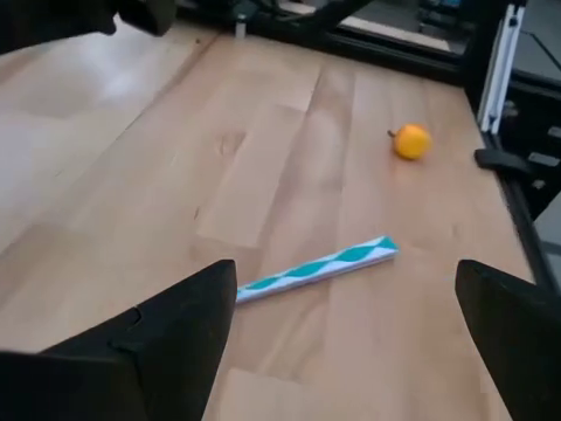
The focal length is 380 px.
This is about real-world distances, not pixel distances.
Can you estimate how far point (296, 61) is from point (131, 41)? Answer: about 0.189 m
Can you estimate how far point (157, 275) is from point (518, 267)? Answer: about 0.253 m
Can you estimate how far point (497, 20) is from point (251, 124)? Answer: about 0.328 m
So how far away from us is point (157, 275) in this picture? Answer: about 0.228 m
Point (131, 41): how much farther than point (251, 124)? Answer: about 0.086 m
